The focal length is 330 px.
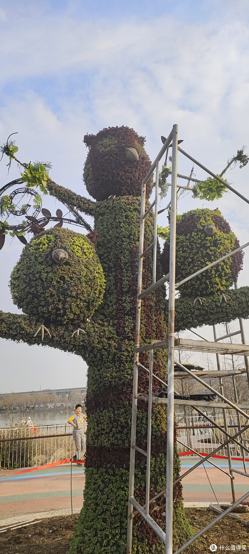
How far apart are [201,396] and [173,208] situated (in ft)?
7.64

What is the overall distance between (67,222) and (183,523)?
14.6ft

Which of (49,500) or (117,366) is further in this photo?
(49,500)

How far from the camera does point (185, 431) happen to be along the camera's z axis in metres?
12.9

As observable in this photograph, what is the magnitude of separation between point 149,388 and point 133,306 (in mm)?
1640

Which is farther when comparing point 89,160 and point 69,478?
point 69,478

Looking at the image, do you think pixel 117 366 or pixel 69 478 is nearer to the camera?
pixel 117 366

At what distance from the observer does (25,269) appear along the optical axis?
434cm

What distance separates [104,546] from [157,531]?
1761mm

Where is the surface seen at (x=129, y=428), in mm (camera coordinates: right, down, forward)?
(61, 1845, 4066)

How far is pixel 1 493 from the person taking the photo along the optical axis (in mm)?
7125

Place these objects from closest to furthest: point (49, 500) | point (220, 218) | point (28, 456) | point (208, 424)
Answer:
point (220, 218) → point (49, 500) → point (28, 456) → point (208, 424)

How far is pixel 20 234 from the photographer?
4902 mm

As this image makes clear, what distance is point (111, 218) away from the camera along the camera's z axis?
16.8ft

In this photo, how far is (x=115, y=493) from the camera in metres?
3.87

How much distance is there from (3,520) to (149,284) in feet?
15.0

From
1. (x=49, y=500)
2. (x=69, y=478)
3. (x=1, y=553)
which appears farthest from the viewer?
(x=69, y=478)

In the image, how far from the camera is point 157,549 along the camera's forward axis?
3.69 meters

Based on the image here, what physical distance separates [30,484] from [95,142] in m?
7.77

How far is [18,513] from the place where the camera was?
19.4 ft

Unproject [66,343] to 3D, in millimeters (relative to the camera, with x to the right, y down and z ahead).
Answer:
(-754, 856, 4309)

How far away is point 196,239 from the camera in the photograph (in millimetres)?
5016

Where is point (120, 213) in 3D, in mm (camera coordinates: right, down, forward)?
(-55, -975, 5105)
